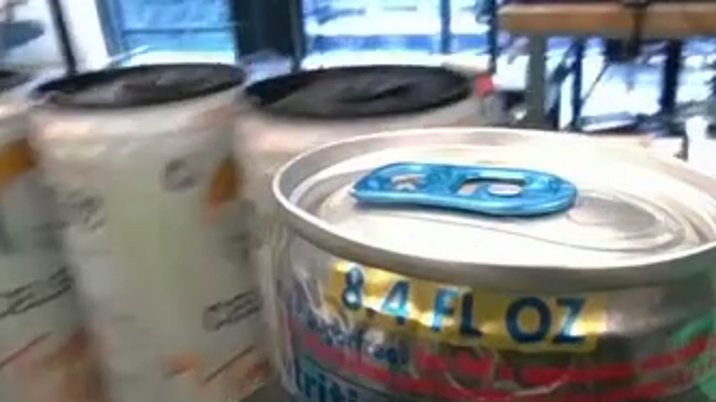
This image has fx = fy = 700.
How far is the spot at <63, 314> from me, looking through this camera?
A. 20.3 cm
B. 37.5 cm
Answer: A
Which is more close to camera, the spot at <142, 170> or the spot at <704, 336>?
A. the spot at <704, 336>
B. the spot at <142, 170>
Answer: A
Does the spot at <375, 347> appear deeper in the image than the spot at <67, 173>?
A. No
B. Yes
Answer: A
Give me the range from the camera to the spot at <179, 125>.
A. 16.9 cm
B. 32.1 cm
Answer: A
